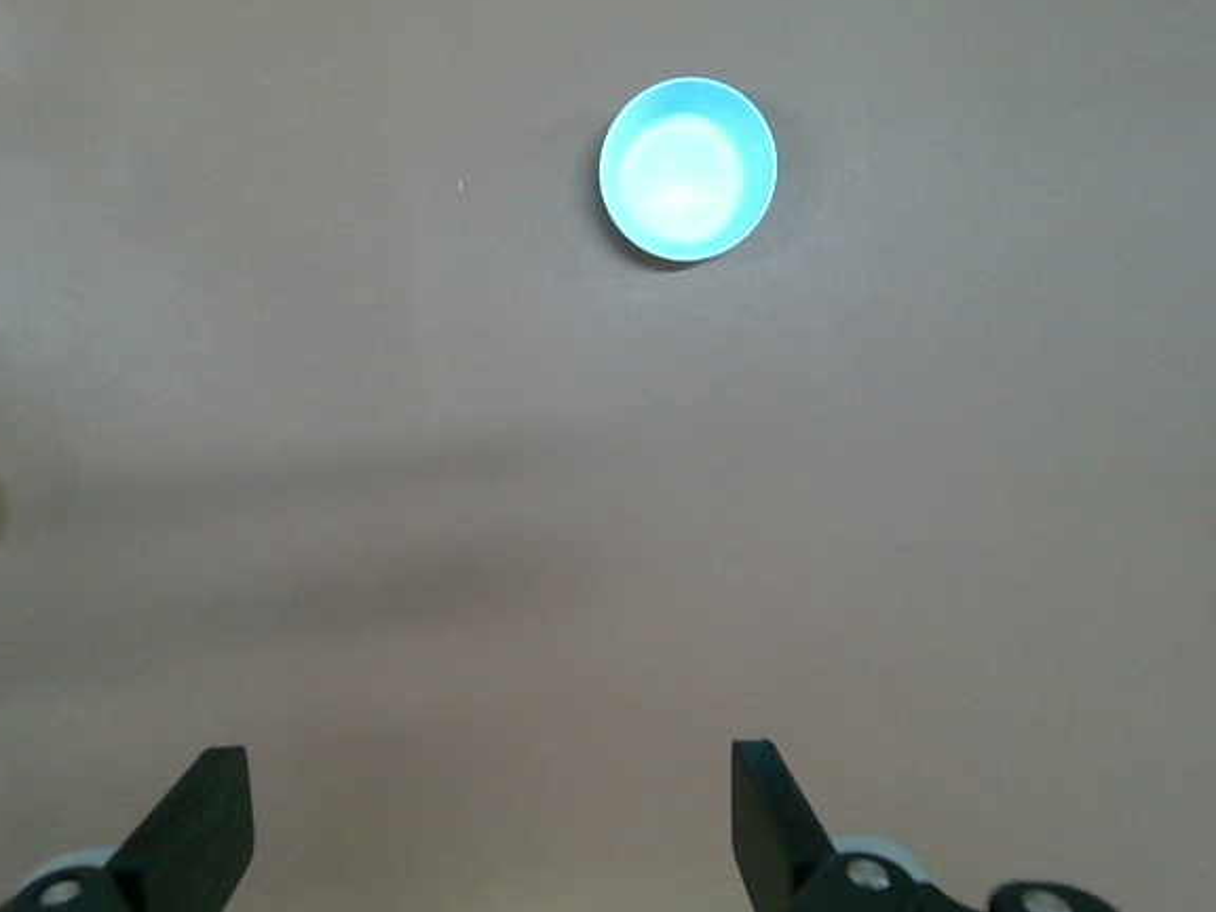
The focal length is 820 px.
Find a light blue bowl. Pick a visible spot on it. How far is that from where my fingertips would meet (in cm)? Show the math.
Where the fingertips would meet: pixel (491, 756), depth ≈ 16.4 cm
Light blue bowl: pixel (689, 150), depth ≈ 58.5 cm
Ahead = object depth - fingertip depth = 58.5 - 16.4 = 42.1 cm
Right of the fingertips ≈ 11.4 cm
Down from the fingertips ≈ -28.1 cm
Total distance = sqrt(ahead^2 + right^2 + down^2) = sqrt(42.1^2 + 11.4^2 + (-28.1)^2) = 51.9 cm
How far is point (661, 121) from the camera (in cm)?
58.0
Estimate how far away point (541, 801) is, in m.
0.667
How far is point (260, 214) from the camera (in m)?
0.604
